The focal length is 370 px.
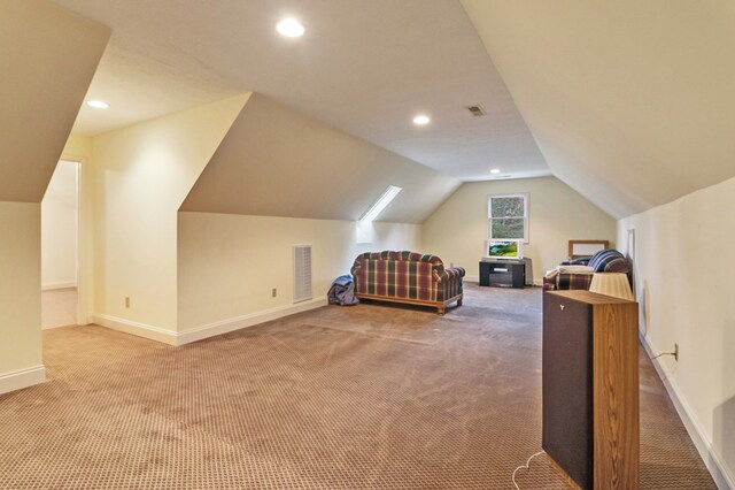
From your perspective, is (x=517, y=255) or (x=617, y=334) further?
(x=517, y=255)

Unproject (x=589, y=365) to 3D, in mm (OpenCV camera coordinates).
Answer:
(845, 456, 1420)

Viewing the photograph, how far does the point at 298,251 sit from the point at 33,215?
9.59 ft

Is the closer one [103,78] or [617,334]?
[617,334]

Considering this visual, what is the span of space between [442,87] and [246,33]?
1588 millimetres

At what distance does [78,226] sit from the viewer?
4.42 meters

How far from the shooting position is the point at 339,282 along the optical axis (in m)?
5.86

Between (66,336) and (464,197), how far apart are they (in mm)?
7584

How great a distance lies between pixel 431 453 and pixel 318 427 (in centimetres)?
65

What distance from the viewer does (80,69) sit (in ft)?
7.58

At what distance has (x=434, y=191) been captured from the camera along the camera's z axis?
797cm

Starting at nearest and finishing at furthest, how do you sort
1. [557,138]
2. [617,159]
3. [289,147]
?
[617,159], [557,138], [289,147]

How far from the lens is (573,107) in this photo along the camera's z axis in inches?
82.6

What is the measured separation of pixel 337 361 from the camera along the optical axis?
10.7 feet

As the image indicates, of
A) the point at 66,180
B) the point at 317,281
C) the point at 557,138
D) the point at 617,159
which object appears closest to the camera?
the point at 617,159

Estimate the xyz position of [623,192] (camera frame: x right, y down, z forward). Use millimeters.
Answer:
(2492, -510, 3643)

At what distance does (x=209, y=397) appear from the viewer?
2.53m

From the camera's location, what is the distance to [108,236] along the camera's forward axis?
4.35m

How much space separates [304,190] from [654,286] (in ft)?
12.6

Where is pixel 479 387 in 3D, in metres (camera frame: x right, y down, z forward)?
(0.81, 1.03, 2.71)

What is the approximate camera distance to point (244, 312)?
14.5 ft

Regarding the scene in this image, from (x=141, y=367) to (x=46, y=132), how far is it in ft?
6.19

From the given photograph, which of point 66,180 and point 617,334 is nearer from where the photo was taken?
point 617,334
